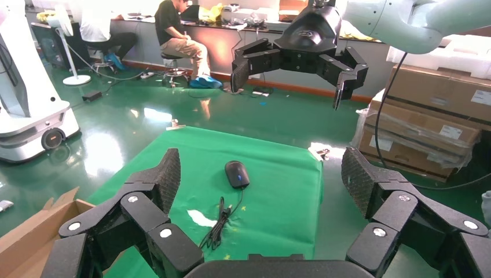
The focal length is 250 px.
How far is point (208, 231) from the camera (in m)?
0.552
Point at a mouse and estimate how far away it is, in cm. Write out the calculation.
Pixel: (237, 174)
Opposite edges: (227, 178), (247, 171)
Apparent size = √((247 − 227)² + (178 − 171)²) = 21 px
Physical size ≈ 5.6 cm
Distance from the camera = focal length × physical size ÷ apparent size = 250 × 5.6 ÷ 21 = 66.7 cm
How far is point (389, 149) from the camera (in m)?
1.771
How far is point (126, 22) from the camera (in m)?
3.414
